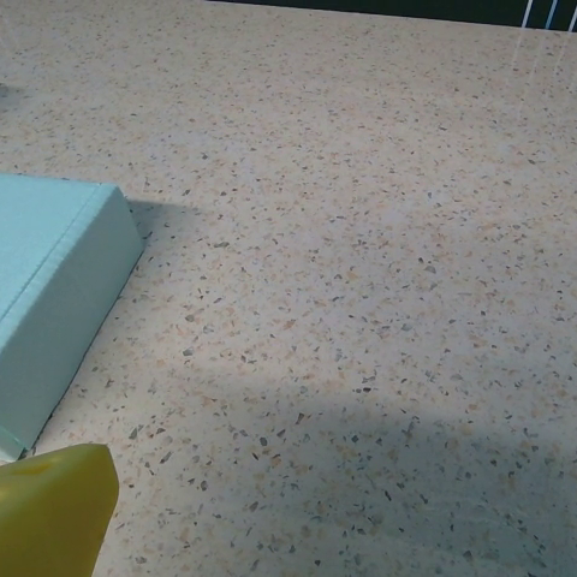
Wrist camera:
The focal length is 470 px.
[request] how much further does the gripper need to advance to be level with the pale turquoise paper box at pixel 48,249
(in millimeters) A rough figure will do. Return JSON.
[reply] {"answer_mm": 94}
[request] in gripper frame, up/down to the pale turquoise paper box at pixel 48,249? (in millimeters) A rough figure will do. Return JSON. Count down as positive.
[reply] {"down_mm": -10}
[request] how far is the pale turquoise paper box at pixel 48,249 off the gripper centerline, left or right? (in millimeters) A rough figure will do. Return JSON. Use signs: + is right.
[reply] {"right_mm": -110}
